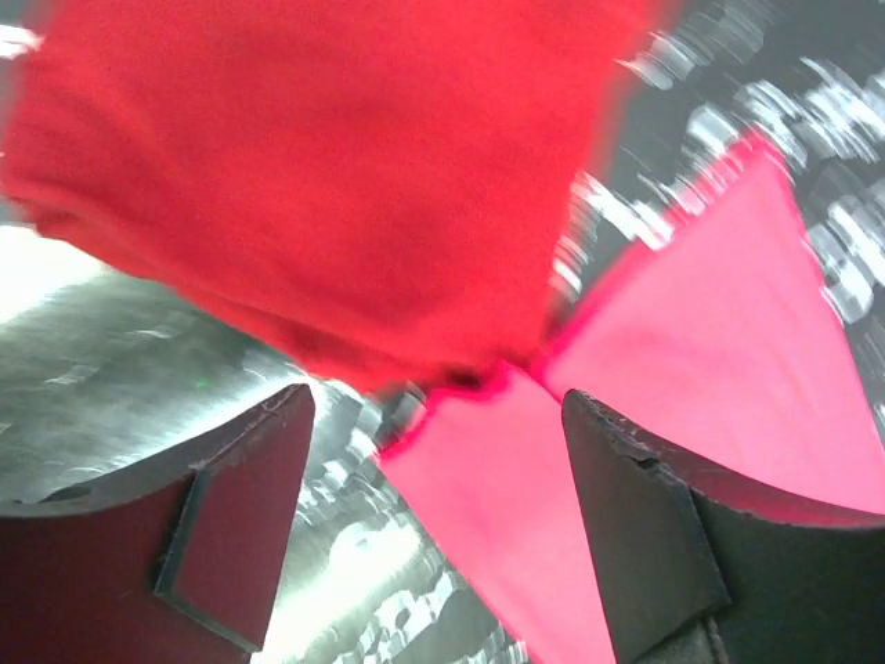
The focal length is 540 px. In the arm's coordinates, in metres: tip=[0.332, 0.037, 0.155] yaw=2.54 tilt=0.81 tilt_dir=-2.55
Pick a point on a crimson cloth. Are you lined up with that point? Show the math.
Crimson cloth: pixel (342, 173)
Where the gripper would land if it went straight down: (346, 342)
Offset right in the picture ≈ -0.001 m
Offset up in the picture ≈ 0.083 m
Picture right, in the arm's axes = (cos(yaw), sin(yaw)) = (cos(2.54), sin(2.54)) = (-0.824, 0.566)
Picture up, in the arm's axes = (-sin(yaw), cos(yaw)) = (-0.566, -0.824)
Move = offset right · picture right + offset up · picture up = -0.001 · (-0.824, 0.566) + 0.083 · (-0.566, -0.824) = (-0.046, -0.069) m
Goal = tip + move = (0.332, 0.037) + (-0.046, -0.069) = (0.286, -0.032) m
Length of the move = √((-0.046)² + (-0.069)²) = 0.083 m
Lined up (within 0.02 m)? 0.083 ≥ 0.02, so no
